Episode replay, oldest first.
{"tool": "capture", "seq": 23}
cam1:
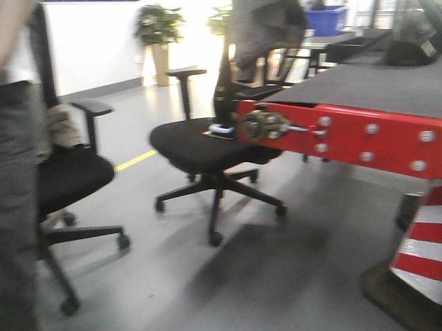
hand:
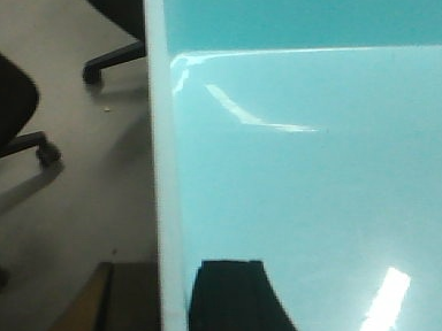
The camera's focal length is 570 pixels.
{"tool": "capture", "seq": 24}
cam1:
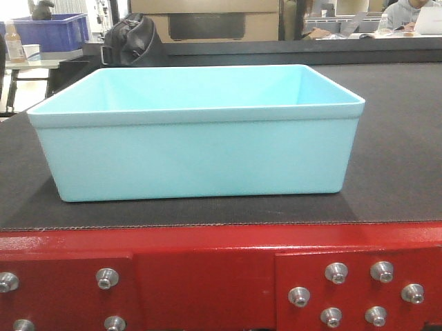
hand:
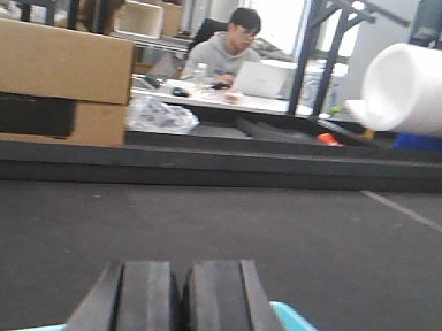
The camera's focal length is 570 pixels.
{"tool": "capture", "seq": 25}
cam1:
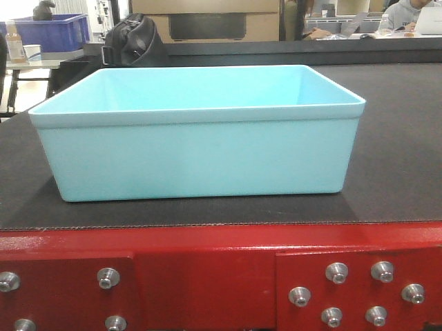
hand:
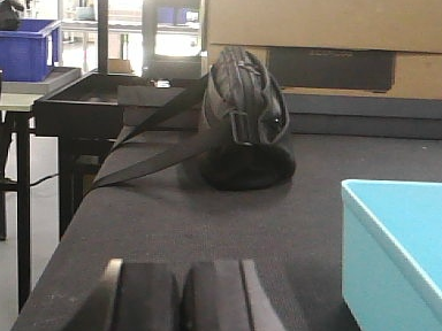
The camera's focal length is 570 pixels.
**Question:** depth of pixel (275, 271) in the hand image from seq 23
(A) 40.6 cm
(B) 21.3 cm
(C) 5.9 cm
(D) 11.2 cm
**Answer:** B

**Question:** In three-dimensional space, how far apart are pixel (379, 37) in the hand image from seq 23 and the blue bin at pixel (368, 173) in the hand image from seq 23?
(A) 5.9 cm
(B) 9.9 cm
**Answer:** A

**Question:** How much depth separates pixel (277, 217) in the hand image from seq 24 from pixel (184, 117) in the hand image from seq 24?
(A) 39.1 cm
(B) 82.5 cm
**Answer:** A

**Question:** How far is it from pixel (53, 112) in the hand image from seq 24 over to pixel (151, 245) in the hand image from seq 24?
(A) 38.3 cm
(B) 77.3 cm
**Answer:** A

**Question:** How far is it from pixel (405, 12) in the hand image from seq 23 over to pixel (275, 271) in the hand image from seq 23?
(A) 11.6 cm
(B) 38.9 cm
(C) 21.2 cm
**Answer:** A

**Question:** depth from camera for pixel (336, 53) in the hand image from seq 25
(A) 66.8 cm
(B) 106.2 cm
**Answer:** B

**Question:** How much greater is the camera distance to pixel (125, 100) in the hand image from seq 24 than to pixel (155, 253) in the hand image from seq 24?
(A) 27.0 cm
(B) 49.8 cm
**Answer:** A

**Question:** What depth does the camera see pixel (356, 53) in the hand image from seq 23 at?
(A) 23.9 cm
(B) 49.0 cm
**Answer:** A

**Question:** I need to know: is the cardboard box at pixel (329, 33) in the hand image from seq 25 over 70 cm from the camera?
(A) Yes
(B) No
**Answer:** A

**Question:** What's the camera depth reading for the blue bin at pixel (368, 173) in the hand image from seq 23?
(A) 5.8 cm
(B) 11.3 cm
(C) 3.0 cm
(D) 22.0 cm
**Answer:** D

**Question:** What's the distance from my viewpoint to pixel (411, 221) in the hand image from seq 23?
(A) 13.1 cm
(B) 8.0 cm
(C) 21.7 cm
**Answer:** C

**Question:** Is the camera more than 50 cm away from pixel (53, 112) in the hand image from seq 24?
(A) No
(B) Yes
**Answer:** B

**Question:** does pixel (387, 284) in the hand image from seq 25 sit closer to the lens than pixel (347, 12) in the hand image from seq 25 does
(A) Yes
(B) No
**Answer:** A

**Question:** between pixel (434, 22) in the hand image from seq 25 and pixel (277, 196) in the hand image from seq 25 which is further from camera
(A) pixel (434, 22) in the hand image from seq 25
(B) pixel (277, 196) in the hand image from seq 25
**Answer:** A

